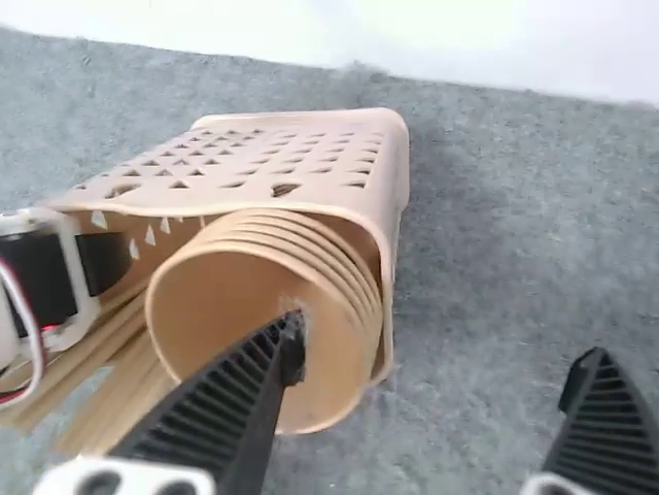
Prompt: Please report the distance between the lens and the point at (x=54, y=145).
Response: Around 40.0 centimetres

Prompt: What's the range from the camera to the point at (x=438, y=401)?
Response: Around 26.6 centimetres

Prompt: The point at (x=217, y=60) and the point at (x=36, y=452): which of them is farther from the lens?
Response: The point at (x=217, y=60)

